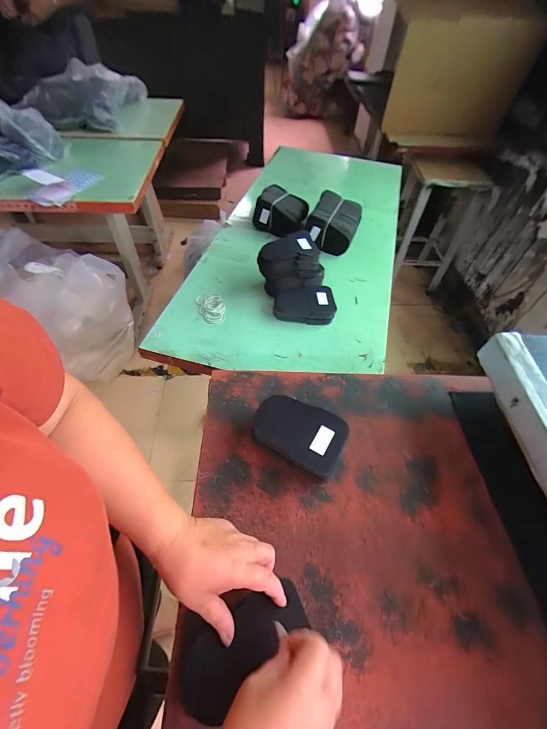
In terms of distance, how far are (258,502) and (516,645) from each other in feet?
1.09

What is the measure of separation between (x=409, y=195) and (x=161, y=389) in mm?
1553

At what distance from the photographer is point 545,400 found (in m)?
0.42

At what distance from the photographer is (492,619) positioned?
1.249 feet

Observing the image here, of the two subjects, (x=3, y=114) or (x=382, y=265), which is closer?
(x=382, y=265)

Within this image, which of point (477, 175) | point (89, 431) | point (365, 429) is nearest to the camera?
point (89, 431)

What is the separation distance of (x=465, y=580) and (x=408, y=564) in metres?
0.07

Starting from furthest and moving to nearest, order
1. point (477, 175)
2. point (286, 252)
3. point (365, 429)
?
1. point (477, 175)
2. point (286, 252)
3. point (365, 429)

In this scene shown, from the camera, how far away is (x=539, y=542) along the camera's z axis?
1.892 feet

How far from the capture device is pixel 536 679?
348mm

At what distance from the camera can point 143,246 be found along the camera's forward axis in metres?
1.94

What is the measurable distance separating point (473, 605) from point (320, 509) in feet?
0.68

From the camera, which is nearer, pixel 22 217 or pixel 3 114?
pixel 3 114

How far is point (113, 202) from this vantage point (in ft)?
3.40

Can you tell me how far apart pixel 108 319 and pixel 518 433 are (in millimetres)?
1401

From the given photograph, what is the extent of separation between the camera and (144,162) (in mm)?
1195

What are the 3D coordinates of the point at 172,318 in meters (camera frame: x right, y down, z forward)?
(-0.237, -0.109, 0.754)

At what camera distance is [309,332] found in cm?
74.6

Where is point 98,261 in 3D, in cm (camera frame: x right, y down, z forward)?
(-69.7, -40.9, 128.0)

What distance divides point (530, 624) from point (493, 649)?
2.11 inches

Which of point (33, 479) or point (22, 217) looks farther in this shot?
point (22, 217)

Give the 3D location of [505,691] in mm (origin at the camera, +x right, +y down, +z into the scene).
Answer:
(249, 352, 345)

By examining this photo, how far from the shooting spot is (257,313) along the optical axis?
78.1cm
